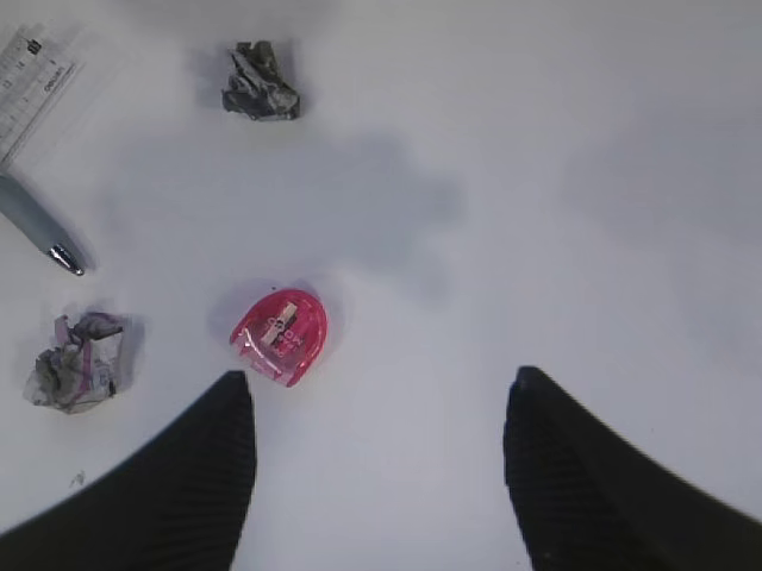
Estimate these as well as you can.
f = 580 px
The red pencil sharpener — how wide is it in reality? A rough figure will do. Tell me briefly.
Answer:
Roughly 4 cm.
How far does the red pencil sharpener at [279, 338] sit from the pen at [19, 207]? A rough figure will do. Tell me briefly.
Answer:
About 13 cm apart.
